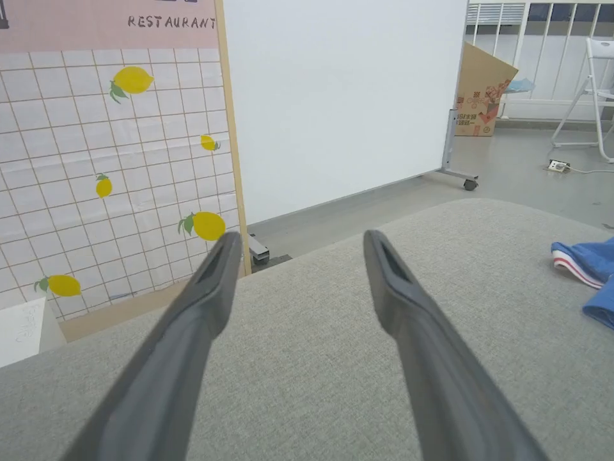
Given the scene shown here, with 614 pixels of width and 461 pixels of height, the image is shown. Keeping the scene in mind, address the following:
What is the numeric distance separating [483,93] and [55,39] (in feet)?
7.877

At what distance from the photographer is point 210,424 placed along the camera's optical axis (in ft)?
0.594

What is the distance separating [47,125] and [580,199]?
1.734 metres

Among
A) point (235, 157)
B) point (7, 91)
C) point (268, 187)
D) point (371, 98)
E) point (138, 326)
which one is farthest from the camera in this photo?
point (371, 98)

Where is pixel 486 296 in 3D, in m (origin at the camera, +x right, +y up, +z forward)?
(0.164, -0.060, 0.295)

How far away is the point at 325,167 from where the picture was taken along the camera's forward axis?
105.5 centimetres

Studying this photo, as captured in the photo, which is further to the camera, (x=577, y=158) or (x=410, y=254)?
(x=577, y=158)

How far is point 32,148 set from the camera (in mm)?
467

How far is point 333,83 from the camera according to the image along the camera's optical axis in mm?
951

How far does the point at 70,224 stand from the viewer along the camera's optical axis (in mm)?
540

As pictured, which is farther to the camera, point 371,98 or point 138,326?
point 371,98

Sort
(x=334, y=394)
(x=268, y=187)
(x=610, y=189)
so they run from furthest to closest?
(x=610, y=189)
(x=268, y=187)
(x=334, y=394)

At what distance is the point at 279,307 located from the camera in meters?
0.275

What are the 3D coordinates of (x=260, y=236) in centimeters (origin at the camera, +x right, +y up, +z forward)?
(-15.0, -1.8, 100.7)

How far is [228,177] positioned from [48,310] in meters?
0.426

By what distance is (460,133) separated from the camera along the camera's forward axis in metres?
2.278

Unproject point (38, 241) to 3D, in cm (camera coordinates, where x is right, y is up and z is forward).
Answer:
(-47.6, -2.0, 52.0)

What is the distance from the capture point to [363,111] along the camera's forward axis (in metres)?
1.059

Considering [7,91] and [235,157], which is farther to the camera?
[235,157]

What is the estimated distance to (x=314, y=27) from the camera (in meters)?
0.847

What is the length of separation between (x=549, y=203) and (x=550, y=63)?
1.878 m

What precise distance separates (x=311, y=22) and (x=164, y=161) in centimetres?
57.9

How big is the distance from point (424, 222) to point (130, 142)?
0.517 meters
